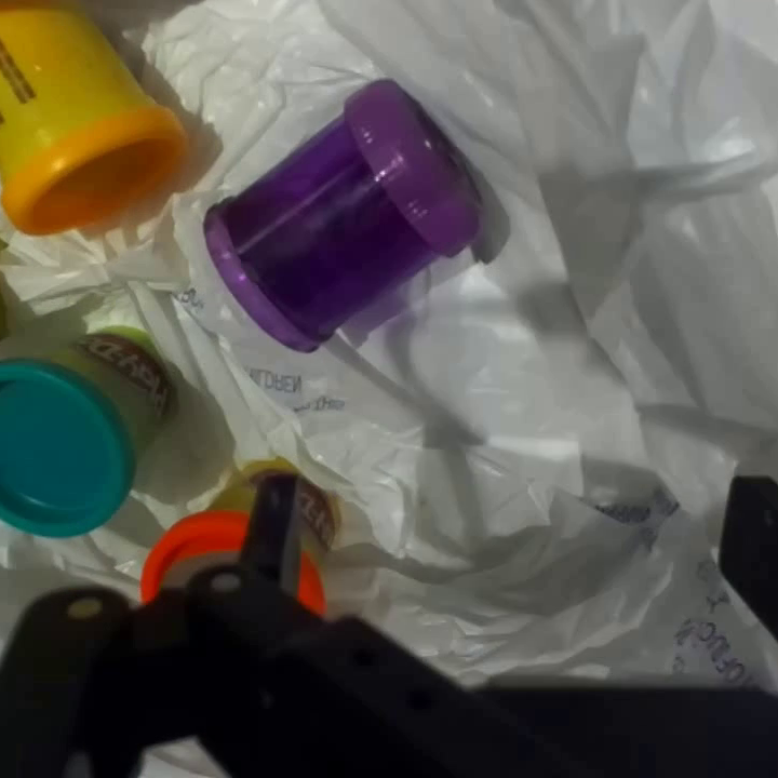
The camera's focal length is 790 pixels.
Input: If this photo were flipped left to right, which half would the yellow cup at column 85, row 142 appear in, right or left?
Output: right
Input: Pick the item nearer the photo's right edge: the yellow cup at column 85, row 142 or the purple cup at column 364, row 209?
Output: the purple cup
